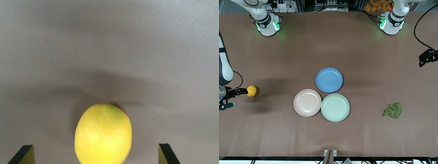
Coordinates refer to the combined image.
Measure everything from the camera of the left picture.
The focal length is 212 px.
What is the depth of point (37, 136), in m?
0.265
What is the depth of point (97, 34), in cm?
22.1
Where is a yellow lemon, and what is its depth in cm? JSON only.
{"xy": [103, 138], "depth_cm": 19.6}
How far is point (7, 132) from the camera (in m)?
0.269
